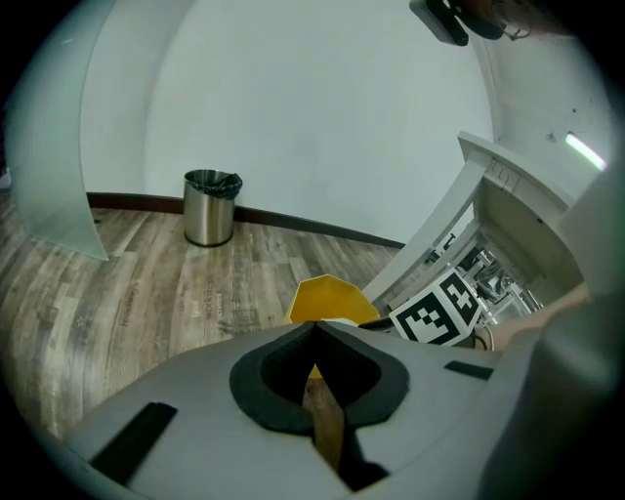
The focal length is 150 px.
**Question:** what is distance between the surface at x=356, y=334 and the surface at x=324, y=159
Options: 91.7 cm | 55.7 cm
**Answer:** 91.7 cm

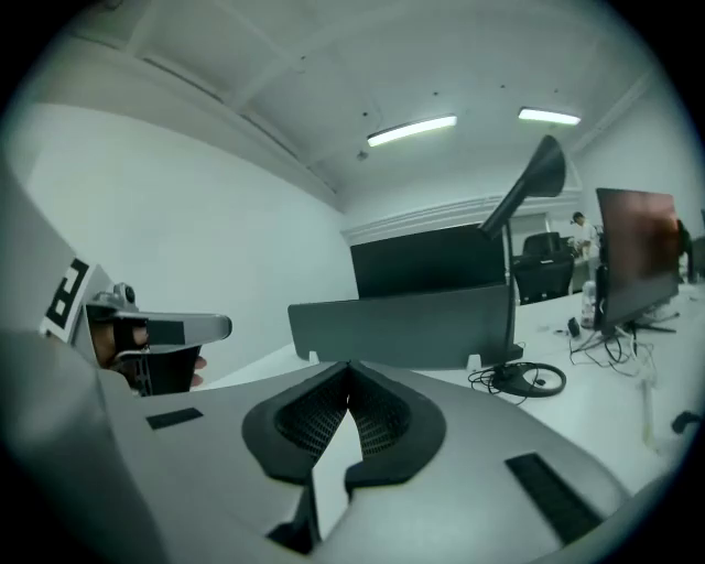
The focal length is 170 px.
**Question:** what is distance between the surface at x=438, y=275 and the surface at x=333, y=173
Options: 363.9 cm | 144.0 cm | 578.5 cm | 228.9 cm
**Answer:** 363.9 cm

